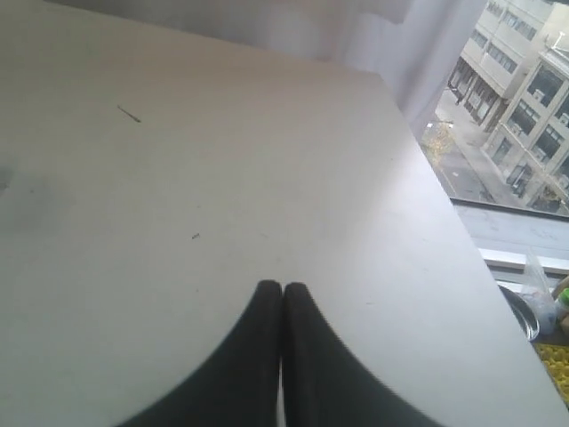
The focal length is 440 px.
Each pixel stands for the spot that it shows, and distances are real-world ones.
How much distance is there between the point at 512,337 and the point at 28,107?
0.41 m

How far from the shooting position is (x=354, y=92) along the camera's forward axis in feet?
1.83

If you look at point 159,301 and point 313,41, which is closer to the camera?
point 159,301

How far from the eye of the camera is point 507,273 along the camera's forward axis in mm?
1347

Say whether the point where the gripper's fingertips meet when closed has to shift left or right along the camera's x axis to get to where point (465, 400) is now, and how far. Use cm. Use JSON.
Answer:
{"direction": "right", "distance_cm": 9.5}

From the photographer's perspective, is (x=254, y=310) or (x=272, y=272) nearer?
(x=254, y=310)

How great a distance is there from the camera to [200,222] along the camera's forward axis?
0.30 metres

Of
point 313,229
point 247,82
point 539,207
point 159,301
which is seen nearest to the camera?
point 159,301

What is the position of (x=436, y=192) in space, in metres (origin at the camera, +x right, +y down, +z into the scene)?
(0.141, -0.003, 0.405)

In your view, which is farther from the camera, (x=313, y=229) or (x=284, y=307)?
(x=313, y=229)

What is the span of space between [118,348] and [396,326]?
15.6cm

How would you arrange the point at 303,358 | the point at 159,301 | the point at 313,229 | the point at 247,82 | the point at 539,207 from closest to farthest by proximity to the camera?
the point at 303,358 < the point at 159,301 < the point at 313,229 < the point at 247,82 < the point at 539,207

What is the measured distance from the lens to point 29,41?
0.47 metres

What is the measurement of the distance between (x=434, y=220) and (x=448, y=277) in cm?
6.7

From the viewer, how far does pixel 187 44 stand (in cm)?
57.5

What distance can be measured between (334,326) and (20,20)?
19.97 inches

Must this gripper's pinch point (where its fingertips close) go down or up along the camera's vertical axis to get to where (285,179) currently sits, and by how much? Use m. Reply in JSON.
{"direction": "up", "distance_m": 0.046}

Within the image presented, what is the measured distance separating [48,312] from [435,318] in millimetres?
222

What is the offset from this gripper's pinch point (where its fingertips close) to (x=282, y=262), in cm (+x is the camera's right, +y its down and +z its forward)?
(-0.1, 1.2, 16.8)

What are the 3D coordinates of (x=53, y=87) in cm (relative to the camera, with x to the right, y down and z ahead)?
(-21.3, -10.1, 40.9)

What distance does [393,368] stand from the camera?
0.24 metres

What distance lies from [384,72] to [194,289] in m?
0.53

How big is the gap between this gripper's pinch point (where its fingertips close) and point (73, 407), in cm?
13.0

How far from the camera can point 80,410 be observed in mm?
191

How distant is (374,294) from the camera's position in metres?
0.28

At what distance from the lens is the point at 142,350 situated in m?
0.22

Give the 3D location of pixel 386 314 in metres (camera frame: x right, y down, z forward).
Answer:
(0.063, 0.073, 0.271)
